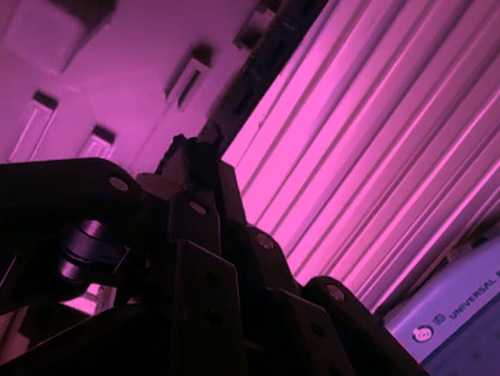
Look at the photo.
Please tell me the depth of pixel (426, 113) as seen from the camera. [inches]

15.8 inches

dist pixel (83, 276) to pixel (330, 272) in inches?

14.5 inches

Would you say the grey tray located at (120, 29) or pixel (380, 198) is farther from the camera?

pixel (380, 198)

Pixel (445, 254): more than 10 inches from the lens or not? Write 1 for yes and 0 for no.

1

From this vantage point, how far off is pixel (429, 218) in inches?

17.3 inches

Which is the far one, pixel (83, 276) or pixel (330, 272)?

pixel (330, 272)

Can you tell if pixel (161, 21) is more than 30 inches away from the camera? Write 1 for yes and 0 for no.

0

